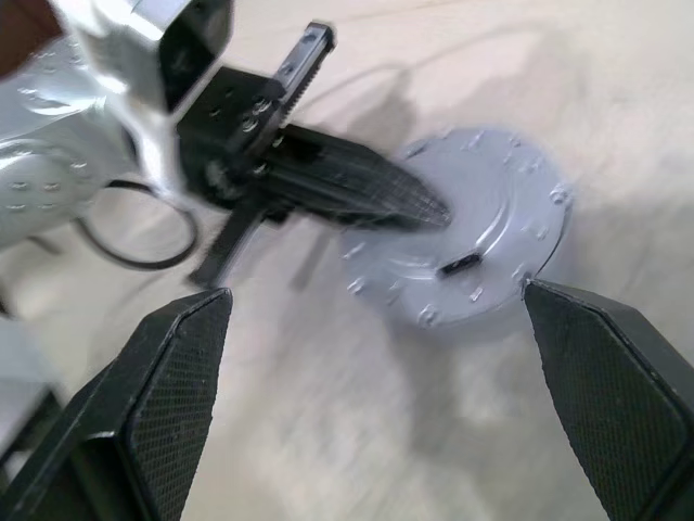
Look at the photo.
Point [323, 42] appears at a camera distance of 18 centimetres.
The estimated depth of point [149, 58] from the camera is 12 centimetres.
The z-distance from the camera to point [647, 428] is 6 centimetres.
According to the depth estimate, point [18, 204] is 18 centimetres from the camera.
